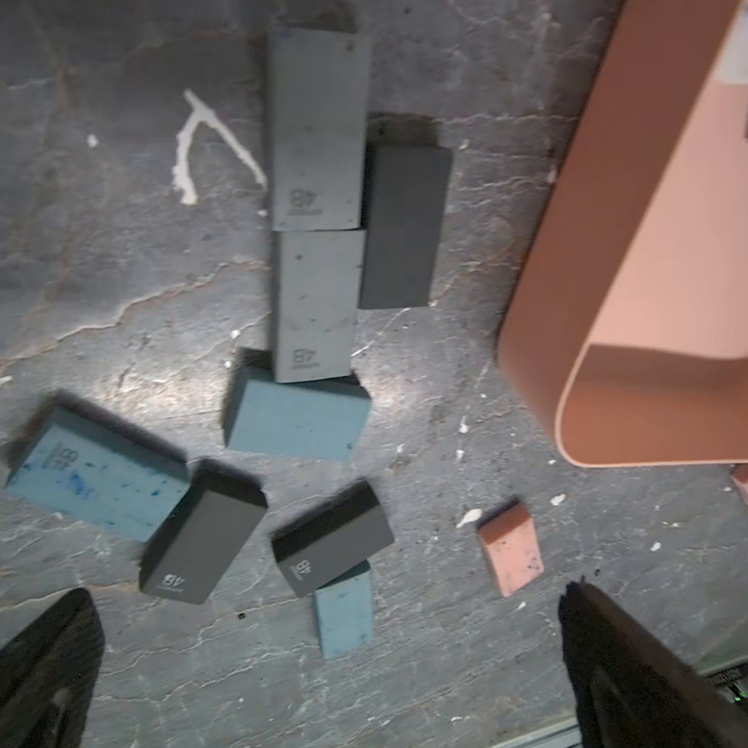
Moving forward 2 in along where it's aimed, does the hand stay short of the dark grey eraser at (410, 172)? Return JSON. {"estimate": true}
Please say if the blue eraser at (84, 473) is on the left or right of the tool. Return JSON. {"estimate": "left"}
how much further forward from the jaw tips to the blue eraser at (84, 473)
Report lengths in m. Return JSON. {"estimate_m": 0.046}
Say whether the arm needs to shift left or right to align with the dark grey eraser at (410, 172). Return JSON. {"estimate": "right"}
